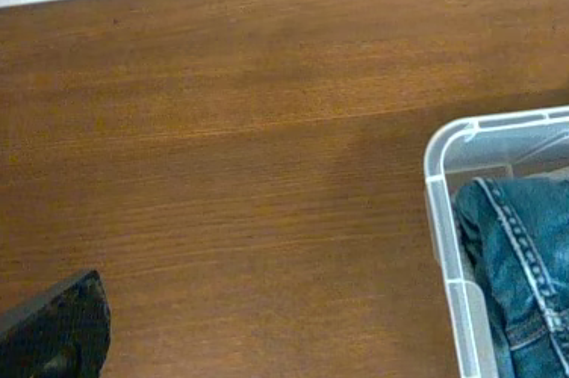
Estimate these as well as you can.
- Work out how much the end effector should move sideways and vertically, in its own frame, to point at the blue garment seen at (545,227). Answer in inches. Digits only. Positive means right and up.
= (4.8, -4.8)
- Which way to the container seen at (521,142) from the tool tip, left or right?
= right
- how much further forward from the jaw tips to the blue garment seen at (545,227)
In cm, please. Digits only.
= 17.3
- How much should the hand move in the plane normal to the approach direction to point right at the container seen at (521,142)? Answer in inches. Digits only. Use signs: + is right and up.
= (4.6, -3.4)
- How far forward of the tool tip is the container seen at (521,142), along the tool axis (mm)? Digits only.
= 219
